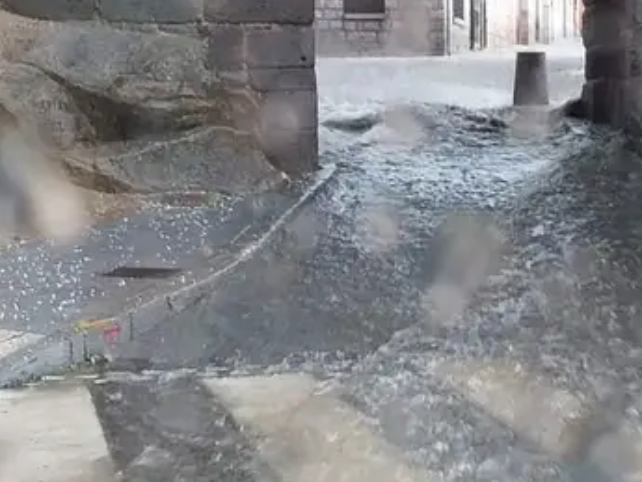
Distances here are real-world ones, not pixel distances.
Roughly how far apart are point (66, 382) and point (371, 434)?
1066 millimetres

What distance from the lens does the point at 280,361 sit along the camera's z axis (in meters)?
4.24

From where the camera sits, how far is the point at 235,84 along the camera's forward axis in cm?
839

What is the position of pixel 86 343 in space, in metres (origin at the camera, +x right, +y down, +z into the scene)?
(-0.75, 0.32, 4.33)

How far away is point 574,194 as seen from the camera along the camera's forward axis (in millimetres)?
7698

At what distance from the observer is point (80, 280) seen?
5.30 meters

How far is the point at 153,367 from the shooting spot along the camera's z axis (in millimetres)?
4194

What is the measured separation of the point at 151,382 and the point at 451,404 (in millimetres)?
906

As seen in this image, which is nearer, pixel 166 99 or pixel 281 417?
pixel 281 417

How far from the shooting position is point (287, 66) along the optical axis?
843 centimetres

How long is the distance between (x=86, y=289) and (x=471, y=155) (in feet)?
16.6

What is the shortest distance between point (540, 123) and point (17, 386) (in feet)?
23.9

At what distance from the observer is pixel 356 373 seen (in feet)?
13.3

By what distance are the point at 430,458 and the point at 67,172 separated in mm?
4831

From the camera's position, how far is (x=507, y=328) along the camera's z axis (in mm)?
4623

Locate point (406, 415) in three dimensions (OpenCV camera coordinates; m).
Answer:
(0.22, 0.45, 3.56)

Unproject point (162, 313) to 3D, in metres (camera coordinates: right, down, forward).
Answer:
(-0.56, 0.26, 4.82)

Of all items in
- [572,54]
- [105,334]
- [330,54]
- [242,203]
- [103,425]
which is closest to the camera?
[103,425]

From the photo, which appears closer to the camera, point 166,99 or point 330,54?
point 166,99

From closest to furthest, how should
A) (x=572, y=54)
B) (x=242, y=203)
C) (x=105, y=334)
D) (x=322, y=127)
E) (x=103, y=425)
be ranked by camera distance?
(x=103, y=425) → (x=105, y=334) → (x=242, y=203) → (x=322, y=127) → (x=572, y=54)

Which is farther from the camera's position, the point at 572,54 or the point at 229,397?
the point at 572,54

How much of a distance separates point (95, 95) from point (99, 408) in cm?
453

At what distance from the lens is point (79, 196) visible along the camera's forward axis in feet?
24.3
